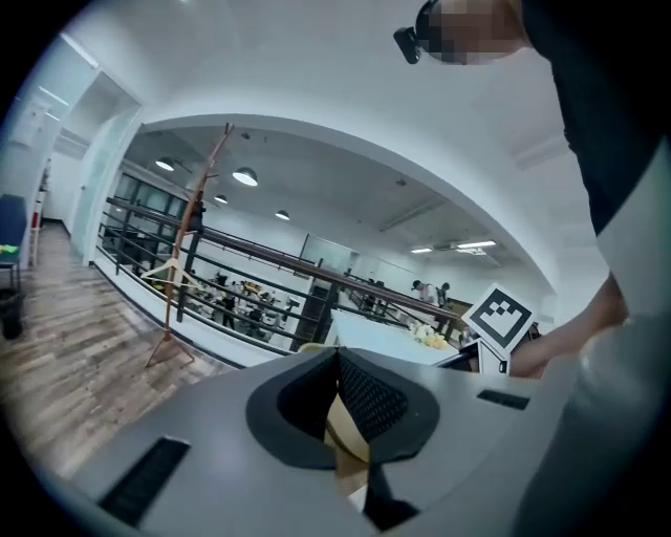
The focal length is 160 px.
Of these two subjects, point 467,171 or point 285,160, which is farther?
point 285,160

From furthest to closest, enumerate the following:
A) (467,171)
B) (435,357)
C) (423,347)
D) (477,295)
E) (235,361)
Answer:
1. (477,295)
2. (467,171)
3. (235,361)
4. (423,347)
5. (435,357)

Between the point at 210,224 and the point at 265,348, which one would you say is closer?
the point at 265,348

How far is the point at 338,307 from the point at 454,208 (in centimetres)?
409.0

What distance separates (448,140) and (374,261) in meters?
5.053

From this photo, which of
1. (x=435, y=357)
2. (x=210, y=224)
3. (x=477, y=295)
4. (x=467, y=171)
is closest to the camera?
(x=435, y=357)

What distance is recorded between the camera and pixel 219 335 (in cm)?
124.4

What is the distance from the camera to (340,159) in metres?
3.366

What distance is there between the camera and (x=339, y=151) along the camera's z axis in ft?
10.176

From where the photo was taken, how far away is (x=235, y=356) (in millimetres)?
1115

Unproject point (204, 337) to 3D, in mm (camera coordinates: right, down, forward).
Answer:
(-1158, 601, 1133)

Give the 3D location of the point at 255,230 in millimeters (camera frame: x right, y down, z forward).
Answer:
(-3232, -1668, 6053)

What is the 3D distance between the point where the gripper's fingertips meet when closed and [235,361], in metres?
1.424

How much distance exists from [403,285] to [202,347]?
650.1 cm

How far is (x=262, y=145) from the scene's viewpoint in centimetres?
326.0

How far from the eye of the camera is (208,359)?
0.989 meters

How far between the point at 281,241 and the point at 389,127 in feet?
18.629

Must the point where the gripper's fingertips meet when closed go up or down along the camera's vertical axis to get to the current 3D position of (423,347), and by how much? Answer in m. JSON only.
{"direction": "down", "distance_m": 0.422}

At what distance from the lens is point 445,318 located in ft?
4.395

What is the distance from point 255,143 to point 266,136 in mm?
520

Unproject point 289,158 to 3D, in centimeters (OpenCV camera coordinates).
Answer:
(-118.9, -304.1, 370.9)

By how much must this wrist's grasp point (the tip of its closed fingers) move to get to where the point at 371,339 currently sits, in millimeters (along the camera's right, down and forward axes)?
(189, 303, 661)

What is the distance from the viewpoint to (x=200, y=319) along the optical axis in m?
1.156

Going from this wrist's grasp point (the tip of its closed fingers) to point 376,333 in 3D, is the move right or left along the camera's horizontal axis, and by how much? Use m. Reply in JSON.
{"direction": "right", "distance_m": 0.250}

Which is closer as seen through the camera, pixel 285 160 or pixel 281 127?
pixel 281 127

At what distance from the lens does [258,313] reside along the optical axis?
20.049 ft

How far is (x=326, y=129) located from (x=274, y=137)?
2.968m
